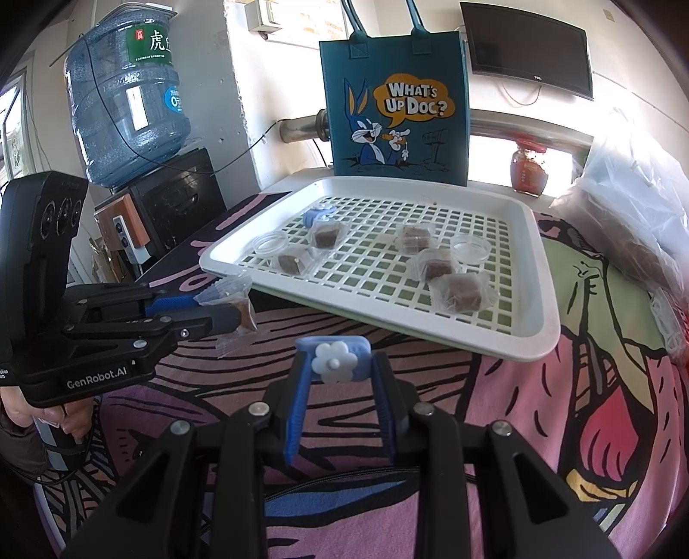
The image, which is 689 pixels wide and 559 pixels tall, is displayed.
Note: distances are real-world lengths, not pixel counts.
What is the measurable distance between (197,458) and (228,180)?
62.1cm

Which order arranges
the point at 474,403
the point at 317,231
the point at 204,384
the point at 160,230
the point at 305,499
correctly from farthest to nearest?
the point at 160,230
the point at 317,231
the point at 204,384
the point at 474,403
the point at 305,499

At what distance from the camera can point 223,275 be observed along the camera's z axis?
0.700 ft

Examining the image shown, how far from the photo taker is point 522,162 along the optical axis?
0.352 meters

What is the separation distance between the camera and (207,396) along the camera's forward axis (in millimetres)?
160

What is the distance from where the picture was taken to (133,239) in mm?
371

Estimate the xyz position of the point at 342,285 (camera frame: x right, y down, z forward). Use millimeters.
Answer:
(1, -4, 217)

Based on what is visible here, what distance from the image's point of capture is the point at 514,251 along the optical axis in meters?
0.226

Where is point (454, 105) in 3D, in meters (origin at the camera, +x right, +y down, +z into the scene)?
(0.182, -0.296, 0.319)

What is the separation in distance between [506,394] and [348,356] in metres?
0.106

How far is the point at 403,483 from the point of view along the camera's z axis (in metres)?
0.106

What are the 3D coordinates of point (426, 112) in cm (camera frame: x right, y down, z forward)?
(14.3, -29.8, 35.5)

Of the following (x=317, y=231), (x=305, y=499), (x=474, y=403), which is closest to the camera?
(x=305, y=499)

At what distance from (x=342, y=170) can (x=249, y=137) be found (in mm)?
219

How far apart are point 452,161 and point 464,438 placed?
436 mm

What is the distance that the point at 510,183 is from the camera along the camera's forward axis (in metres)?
0.422

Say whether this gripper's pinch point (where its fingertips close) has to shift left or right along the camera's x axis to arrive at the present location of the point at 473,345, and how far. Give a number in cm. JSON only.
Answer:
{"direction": "right", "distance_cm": 7.0}

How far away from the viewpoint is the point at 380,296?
0.201 m

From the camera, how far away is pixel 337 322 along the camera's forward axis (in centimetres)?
20.2

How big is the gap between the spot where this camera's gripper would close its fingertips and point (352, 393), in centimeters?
3.7

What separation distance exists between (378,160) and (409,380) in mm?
413

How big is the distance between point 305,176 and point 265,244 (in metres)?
0.327

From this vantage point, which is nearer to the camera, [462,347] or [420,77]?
[462,347]

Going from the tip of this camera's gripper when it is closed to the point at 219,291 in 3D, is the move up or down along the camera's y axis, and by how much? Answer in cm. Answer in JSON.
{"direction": "up", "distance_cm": 3.6}

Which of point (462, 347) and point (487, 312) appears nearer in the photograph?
point (462, 347)

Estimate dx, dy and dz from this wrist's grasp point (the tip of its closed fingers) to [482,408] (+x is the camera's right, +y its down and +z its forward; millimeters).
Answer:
(83, 34, 1)

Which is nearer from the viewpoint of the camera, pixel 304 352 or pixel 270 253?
pixel 304 352
